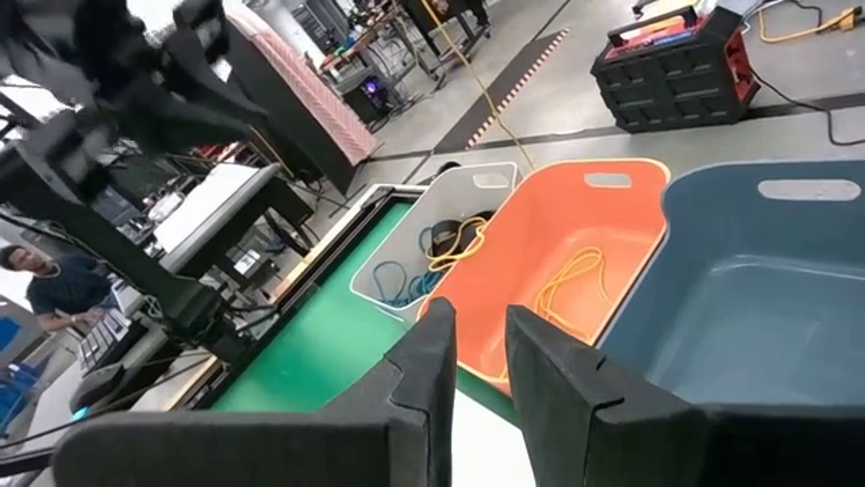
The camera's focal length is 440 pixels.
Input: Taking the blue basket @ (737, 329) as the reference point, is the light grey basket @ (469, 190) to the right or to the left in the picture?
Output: left
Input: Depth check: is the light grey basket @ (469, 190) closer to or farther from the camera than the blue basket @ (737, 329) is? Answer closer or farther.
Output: farther
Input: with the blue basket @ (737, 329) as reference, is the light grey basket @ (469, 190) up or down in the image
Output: up
